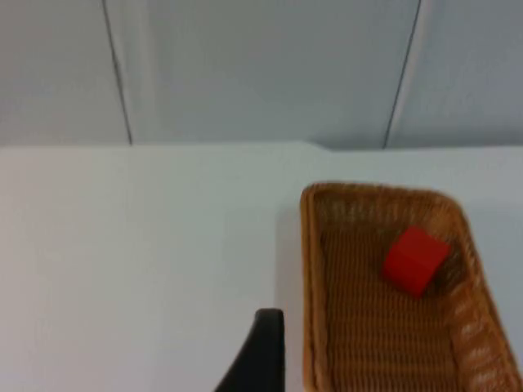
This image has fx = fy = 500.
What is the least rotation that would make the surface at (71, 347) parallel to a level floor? 0 degrees.
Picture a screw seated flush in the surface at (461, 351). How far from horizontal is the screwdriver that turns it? 19 degrees.
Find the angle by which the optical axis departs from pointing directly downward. 48 degrees.
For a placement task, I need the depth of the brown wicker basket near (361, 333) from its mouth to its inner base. 5.4 cm.
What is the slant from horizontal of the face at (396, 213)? 75 degrees.
